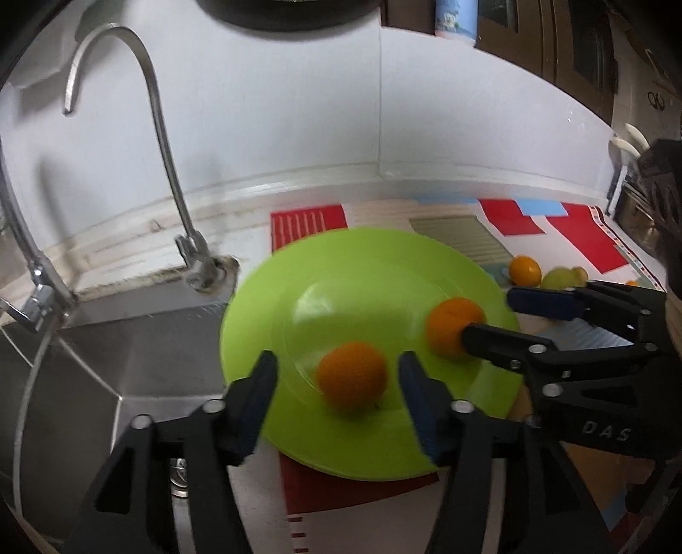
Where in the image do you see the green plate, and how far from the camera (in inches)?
(367, 452), 5 inches
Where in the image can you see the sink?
(128, 341)
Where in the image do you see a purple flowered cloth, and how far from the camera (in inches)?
I can't see the purple flowered cloth here.
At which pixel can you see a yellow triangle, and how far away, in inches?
I don't see the yellow triangle anywhere in the frame.
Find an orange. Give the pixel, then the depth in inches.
(352, 380), 5 inches
